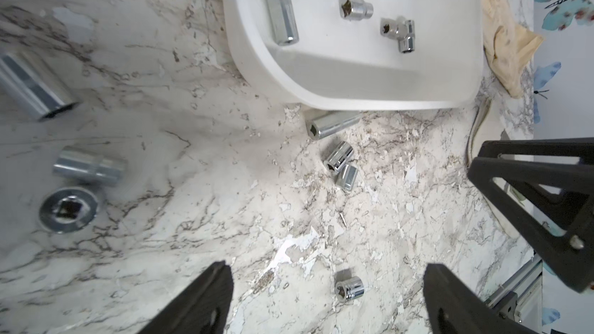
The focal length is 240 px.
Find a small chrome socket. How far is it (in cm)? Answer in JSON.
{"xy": [341, 156], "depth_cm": 20.3}
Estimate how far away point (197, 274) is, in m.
0.152
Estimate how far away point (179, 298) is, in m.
0.074
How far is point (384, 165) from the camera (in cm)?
25.6
